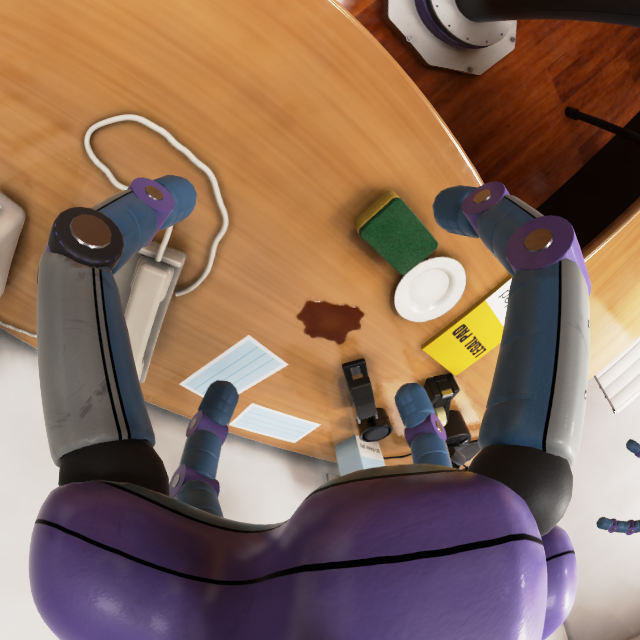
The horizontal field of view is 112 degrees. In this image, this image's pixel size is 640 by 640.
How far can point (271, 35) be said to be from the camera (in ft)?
0.75

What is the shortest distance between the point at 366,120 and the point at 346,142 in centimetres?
3.4

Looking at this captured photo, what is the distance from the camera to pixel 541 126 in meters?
1.00

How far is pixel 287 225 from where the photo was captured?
37.7 centimetres

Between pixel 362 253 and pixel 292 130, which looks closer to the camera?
pixel 292 130

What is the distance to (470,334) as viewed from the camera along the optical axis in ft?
1.83

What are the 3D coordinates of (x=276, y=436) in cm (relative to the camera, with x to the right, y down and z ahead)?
(-9.8, 26.2, 70.0)

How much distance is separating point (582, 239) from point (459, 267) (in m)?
0.97

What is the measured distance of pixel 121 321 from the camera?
0.07m

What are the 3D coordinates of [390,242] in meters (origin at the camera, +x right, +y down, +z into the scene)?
(0.084, -0.093, 0.378)

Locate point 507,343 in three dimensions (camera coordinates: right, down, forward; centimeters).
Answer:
(4.2, 0.5, 6.5)

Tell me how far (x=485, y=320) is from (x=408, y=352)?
0.15 m

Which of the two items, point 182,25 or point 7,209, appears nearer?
point 182,25

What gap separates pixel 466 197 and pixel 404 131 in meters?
0.26

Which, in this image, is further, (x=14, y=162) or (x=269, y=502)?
(x=269, y=502)

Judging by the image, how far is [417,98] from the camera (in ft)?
0.95

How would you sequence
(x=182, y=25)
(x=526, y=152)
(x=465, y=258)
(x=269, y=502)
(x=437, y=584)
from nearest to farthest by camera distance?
(x=437, y=584), (x=182, y=25), (x=465, y=258), (x=269, y=502), (x=526, y=152)

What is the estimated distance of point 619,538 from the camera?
1275 mm

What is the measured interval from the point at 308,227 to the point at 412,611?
38.9cm

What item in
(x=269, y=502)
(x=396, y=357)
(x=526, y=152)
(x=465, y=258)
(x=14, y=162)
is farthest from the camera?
(x=526, y=152)

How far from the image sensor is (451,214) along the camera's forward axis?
12.2cm

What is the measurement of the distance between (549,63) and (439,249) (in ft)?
4.17

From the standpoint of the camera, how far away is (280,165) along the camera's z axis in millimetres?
326
